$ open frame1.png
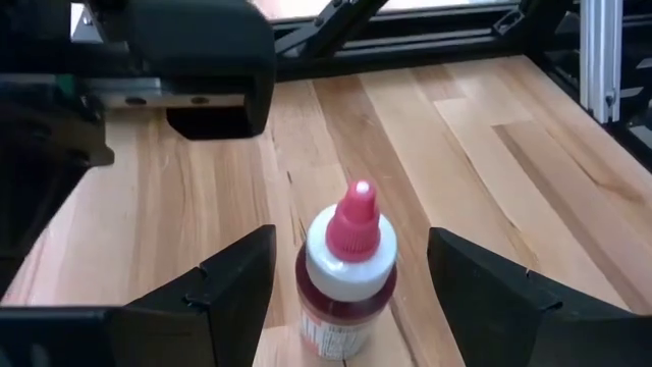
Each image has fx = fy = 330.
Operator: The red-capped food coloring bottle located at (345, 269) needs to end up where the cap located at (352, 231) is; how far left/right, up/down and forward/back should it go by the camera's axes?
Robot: Right by 0.002 m, up by 0.013 m and back by 0.006 m.
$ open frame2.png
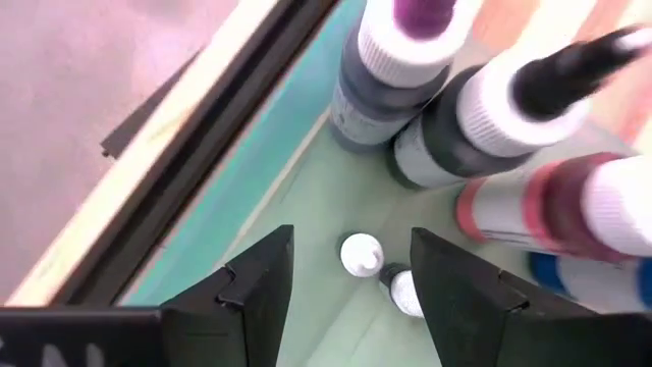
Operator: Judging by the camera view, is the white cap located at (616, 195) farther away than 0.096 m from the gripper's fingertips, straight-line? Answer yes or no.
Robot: No.
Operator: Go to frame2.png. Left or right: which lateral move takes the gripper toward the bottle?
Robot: Right.
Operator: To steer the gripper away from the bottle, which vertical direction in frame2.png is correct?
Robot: Down.
